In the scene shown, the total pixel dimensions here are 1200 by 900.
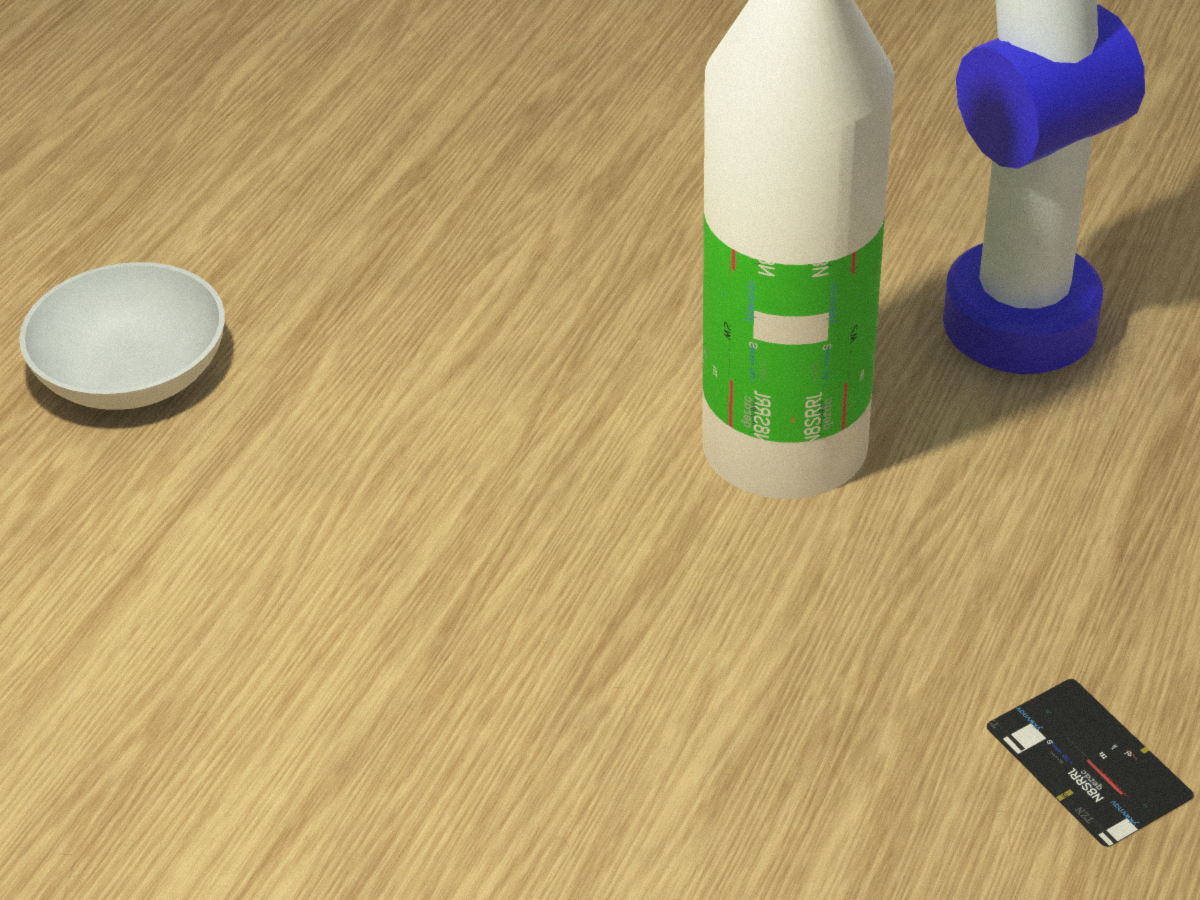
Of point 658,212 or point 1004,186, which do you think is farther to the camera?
point 658,212

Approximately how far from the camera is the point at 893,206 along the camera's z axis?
1402mm

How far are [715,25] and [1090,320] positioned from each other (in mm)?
391

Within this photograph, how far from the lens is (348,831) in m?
1.073

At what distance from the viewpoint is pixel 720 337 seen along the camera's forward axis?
3.849 feet

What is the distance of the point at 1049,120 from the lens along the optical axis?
117.2 centimetres

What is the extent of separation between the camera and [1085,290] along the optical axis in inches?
50.63

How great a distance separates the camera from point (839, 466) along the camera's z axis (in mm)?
1219

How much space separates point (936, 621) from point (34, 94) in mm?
706

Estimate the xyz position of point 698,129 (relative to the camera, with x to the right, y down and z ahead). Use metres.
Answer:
(0.061, -0.199, 1.464)

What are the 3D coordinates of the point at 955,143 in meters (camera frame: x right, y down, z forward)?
(0.218, -0.188, 1.447)

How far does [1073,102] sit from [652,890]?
1.460 ft

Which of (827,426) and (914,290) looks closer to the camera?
(827,426)

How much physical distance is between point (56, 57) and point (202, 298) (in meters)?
0.314

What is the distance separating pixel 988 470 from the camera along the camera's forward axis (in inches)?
48.63

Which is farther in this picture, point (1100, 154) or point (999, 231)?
point (1100, 154)

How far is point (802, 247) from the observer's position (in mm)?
1110
